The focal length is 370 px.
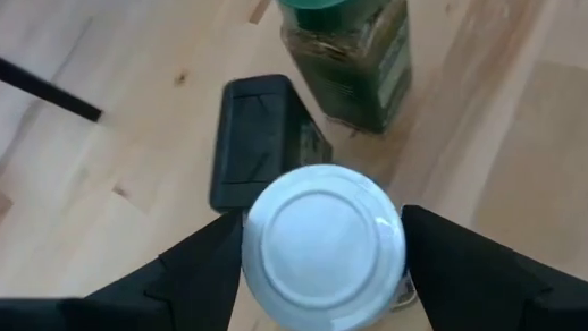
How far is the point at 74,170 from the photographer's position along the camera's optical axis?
28.5 centimetres

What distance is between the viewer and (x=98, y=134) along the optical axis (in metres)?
0.29

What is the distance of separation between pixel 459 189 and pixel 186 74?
0.21 meters

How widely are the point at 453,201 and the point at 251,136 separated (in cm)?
11.4

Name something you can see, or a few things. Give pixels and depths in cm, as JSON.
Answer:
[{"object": "white-lidded jar", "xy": [322, 246], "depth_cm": 9.5}, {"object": "white lid", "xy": [261, 243], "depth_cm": 9.8}, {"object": "green-lidded jar", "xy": [345, 39], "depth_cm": 13.7}, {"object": "dark square tin", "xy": [253, 141], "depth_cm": 14.2}]

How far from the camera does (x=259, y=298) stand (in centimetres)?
9.6

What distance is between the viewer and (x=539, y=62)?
0.20 meters

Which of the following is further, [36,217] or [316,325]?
[36,217]

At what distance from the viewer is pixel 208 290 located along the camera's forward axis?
0.270 feet

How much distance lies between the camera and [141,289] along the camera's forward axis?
0.06 meters

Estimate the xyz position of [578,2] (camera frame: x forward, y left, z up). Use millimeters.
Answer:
(203, -156, 90)

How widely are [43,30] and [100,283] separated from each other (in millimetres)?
275

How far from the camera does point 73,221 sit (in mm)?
269

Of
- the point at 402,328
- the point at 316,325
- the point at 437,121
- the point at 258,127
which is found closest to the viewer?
the point at 316,325

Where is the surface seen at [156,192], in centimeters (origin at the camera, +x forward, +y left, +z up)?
(25.3, 9.6, -1.9)

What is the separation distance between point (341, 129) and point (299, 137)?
7.3 centimetres

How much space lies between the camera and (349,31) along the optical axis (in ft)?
0.44

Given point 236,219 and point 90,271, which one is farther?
point 90,271
